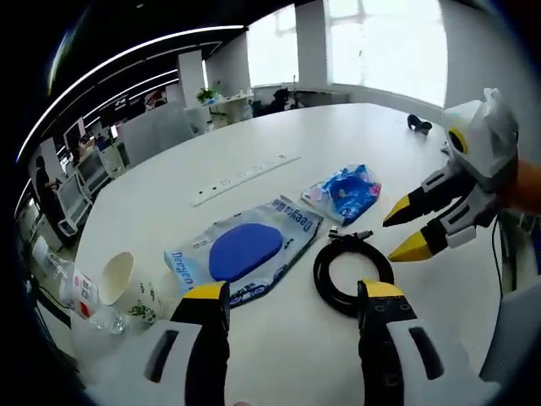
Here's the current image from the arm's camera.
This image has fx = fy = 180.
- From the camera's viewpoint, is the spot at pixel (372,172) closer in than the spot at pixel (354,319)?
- No.
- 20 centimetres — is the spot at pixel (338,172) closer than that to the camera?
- No.
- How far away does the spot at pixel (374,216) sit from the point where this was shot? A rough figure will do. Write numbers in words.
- Twenty-eight centimetres.
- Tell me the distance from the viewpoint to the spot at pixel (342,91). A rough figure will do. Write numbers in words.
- Two hundred nine centimetres.
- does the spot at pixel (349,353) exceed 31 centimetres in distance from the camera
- No.
